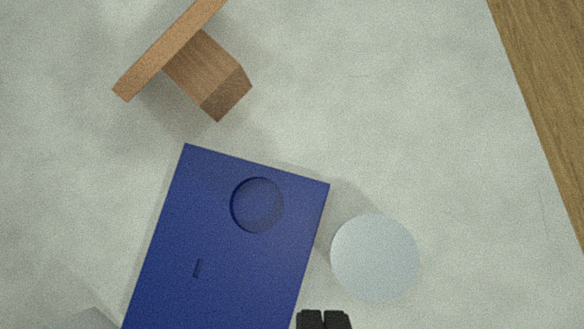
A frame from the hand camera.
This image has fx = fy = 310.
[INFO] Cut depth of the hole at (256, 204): 1.0cm
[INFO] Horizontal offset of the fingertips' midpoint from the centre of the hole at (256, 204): 7.2cm
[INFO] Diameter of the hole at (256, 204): 4.0cm
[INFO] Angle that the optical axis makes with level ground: 78 degrees
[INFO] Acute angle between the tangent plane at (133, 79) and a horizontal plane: 43 degrees
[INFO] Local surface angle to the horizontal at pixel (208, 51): 0 degrees
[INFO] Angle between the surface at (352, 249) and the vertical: 90 degrees
